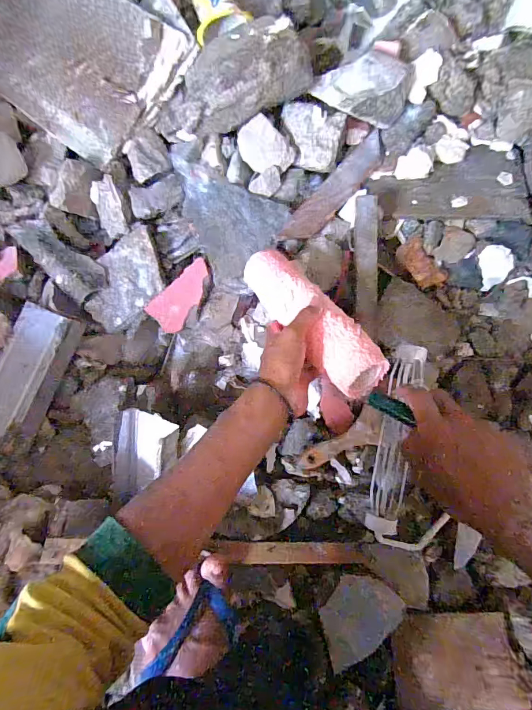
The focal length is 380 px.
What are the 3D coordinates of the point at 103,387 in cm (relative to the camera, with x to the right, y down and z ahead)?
(-21.7, 4.4, 50.4)

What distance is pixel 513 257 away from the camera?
0.550 meters

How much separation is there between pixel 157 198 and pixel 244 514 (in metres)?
0.457

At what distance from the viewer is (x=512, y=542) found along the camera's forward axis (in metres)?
0.515

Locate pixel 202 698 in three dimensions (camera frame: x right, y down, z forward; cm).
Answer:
(-6.8, 36.5, 39.3)

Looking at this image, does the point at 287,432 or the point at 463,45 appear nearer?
the point at 287,432

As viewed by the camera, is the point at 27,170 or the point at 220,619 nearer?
the point at 220,619

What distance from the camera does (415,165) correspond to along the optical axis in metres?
0.567

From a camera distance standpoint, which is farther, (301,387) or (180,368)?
(180,368)

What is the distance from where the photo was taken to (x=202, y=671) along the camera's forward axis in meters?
0.403

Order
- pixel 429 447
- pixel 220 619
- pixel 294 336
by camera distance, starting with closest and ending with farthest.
1. pixel 294 336
2. pixel 220 619
3. pixel 429 447

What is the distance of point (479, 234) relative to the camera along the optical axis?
55.9cm

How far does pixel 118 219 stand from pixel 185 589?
49.4 cm

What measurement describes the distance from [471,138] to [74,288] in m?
0.630

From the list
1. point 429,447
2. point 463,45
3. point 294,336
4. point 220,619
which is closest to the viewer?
point 294,336

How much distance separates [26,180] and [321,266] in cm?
45.1

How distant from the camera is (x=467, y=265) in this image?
558 mm

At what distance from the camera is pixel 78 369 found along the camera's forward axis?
540 mm

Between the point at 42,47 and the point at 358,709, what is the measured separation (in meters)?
0.962

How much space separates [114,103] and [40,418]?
0.445m

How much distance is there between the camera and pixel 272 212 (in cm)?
56.1

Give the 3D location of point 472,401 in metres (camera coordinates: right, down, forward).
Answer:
(0.291, 0.066, 0.539)

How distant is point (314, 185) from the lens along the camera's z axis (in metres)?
0.583
